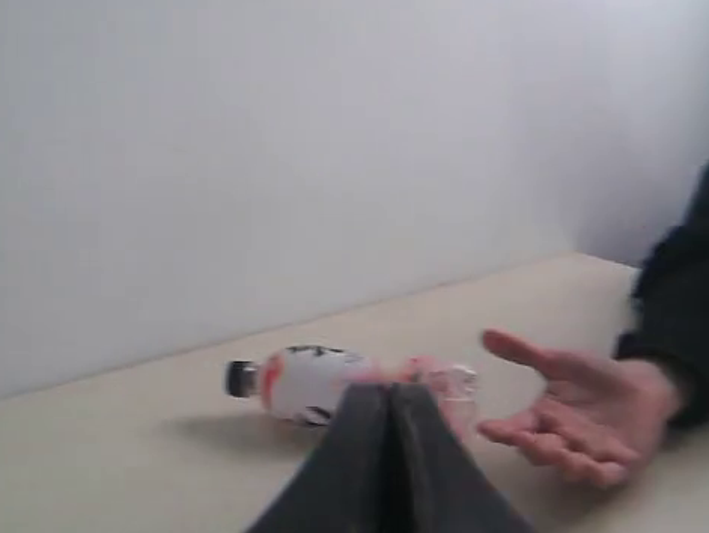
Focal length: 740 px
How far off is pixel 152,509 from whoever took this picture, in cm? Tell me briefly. Depth: 52.2 cm.
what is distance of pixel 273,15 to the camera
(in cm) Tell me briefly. Maybe 72.4 cm.
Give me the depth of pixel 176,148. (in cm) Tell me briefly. Maybe 70.4 cm.
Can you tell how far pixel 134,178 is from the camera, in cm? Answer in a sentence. Pixel 134,178 sits about 68.8 cm away.
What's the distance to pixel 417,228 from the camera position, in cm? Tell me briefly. Somewhere near 92.2 cm.
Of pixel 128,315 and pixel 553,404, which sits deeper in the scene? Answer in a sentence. That's pixel 128,315.
